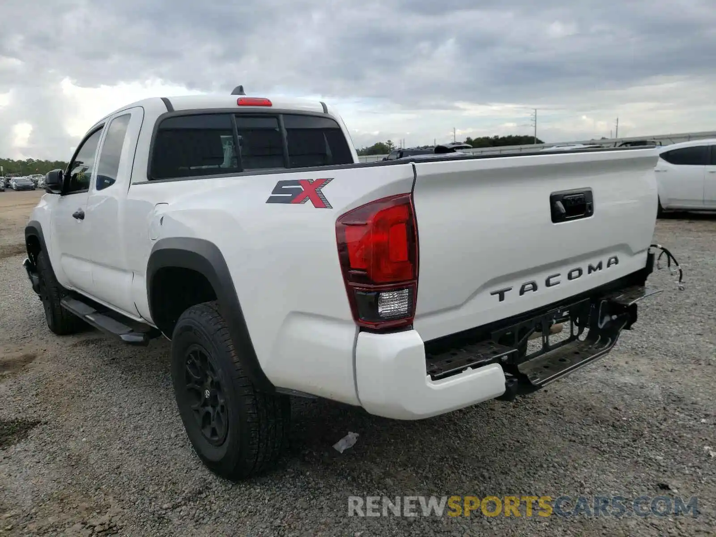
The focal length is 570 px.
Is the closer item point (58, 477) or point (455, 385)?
point (455, 385)

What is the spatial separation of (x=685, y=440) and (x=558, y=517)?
1.10 m

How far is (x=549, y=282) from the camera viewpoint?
268 centimetres

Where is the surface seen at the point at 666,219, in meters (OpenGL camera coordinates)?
(6.94, 1.10, -12.79)

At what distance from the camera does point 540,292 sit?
2646mm

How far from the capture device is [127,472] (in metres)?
3.06

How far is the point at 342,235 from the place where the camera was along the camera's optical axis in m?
2.12

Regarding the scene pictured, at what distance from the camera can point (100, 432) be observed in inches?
140

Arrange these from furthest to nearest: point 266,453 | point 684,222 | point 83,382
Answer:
point 684,222, point 83,382, point 266,453

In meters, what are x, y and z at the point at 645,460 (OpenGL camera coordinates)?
(1.50, -1.00, -2.97)

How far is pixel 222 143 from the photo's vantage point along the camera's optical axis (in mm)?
3980

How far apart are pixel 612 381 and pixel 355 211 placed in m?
2.78

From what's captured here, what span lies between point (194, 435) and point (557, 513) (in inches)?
73.4

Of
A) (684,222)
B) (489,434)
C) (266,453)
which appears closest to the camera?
(266,453)

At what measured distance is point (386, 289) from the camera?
2.09 metres

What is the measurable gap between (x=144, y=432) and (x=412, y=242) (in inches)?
92.9

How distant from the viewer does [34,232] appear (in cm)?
560

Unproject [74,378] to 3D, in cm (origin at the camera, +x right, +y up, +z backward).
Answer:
(-225, -87, -450)

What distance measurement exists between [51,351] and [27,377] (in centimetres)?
67

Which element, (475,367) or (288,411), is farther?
(288,411)

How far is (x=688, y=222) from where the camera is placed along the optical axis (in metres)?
12.0

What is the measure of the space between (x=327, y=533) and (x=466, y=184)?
162 centimetres

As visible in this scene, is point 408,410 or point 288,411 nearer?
point 408,410
